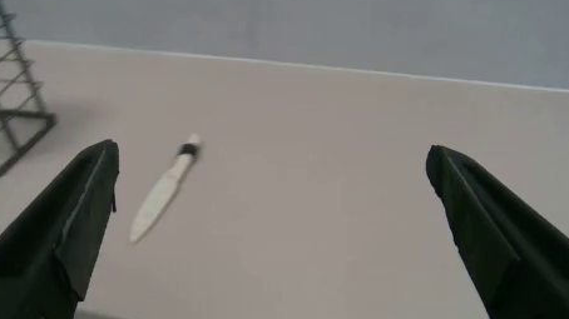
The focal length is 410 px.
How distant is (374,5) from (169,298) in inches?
23.60

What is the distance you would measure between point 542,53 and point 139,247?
73.1 cm

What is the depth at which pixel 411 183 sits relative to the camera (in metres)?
0.548

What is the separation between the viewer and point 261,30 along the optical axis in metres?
0.791

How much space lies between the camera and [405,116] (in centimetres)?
68.3

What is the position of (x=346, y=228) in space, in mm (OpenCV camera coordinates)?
(69, 79, 475)

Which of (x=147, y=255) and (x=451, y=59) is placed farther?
(x=451, y=59)

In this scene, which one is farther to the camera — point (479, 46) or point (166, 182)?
point (479, 46)

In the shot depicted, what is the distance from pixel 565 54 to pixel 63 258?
86.7cm

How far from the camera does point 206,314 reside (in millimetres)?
373

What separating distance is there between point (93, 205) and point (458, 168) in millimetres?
95

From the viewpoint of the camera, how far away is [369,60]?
0.803 metres

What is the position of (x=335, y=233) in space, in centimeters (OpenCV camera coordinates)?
(5.5, 8.3, 46.6)

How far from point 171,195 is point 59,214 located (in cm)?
41.8

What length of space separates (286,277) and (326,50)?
512 mm

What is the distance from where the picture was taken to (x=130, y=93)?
2.289 ft

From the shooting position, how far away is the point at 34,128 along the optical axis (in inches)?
22.95

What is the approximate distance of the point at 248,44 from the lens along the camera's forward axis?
815 millimetres

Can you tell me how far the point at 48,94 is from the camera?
67.5cm

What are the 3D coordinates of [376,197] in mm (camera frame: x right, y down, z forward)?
(113, 47, 523)

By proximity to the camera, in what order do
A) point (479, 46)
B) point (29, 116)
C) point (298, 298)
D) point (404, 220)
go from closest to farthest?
point (298, 298) < point (404, 220) < point (29, 116) < point (479, 46)

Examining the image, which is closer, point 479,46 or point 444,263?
point 444,263

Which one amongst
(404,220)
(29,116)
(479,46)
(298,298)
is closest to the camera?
(298,298)
